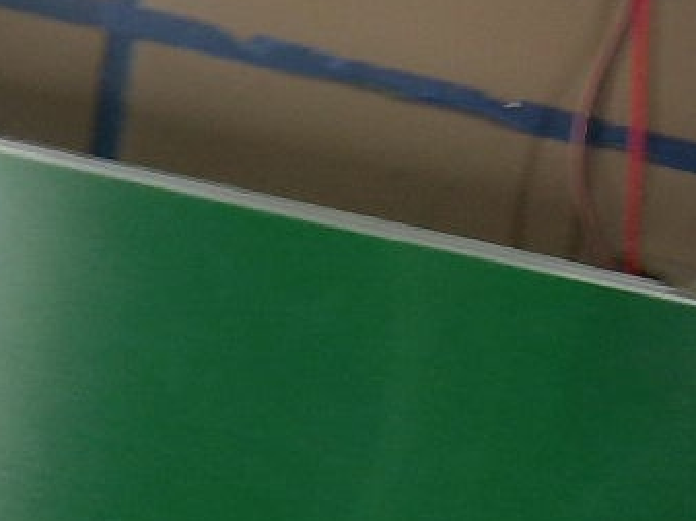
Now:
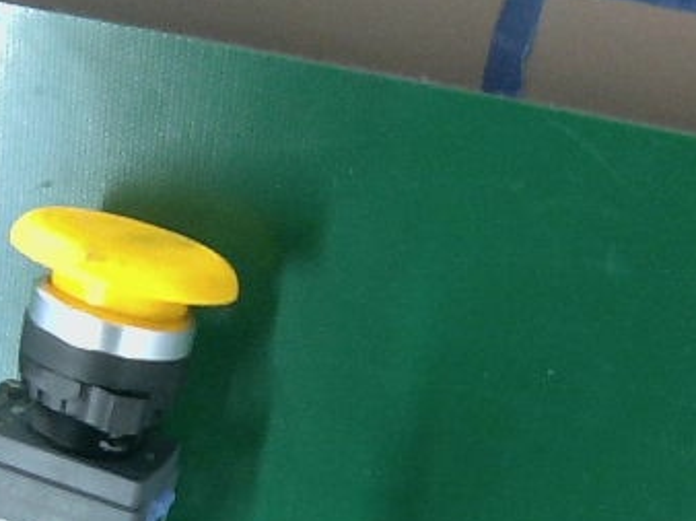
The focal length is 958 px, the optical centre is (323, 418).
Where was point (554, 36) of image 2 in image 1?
[143, 77]
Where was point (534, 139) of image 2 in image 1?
[54, 188]
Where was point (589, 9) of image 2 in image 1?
[166, 58]
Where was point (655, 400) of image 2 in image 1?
[152, 358]
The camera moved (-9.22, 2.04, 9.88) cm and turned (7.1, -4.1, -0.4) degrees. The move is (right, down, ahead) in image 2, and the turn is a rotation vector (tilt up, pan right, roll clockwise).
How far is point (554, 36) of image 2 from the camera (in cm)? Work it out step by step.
Same point in image 1: (143, 77)
Lens distortion: small
With the camera's turn undone = (143, 77) rotated by (-7.1, 4.1, 0.4) degrees = (220, 208)
Shift in x = 220 - 554 = -334 px
Pixels from centre = 220 - 323 = -103 px
Depth = (focal length * move right - pixels from centre * move ahead) / shift = (958 * (-9.22) - (-103) * 9.88) / (-334) = (-8832.76 - (-1017.64)) / (-334) = -7815.12 / (-334) = 23.4 cm
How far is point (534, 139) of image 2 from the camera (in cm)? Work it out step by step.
Same point in image 1: (54, 188)
Lens distortion: small
With the camera's turn undone = (54, 188) rotated by (-7.1, 4.1, 0.4) degrees = (133, 312)
Shift in x = 133 - 534 = -401 px
Pixels from centre = 133 - 323 = -190 px
Depth = (focal length * move right - pixels from centre * move ahead) / shift = (958 * (-9.22) - (-190) * 9.88) / (-401) = (-8832.76 - (-1877.2)) / (-401) = -6955.56 / (-401) = 17.3 cm
